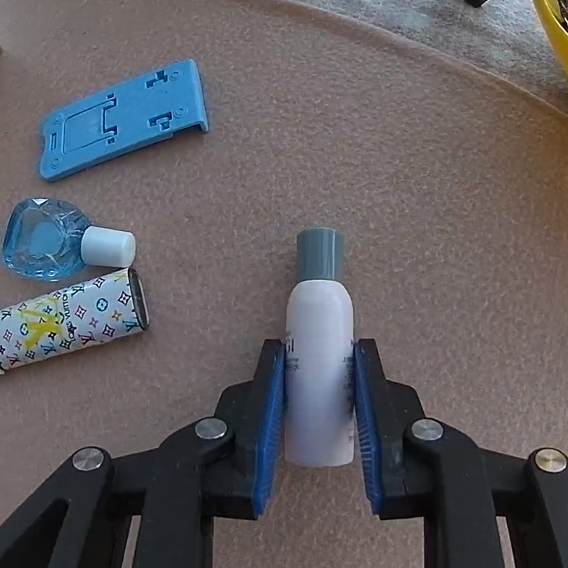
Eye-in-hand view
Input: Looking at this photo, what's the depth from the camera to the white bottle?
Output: 111 millimeters, roughly.
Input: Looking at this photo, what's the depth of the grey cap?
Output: 129 millimeters, roughly.
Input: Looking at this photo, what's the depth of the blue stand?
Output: 150 millimeters, roughly.
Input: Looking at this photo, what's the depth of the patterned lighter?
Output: 119 millimeters, roughly.
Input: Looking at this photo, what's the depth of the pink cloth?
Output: 145 millimeters, roughly.
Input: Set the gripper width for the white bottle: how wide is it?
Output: Probably around 20 millimeters.
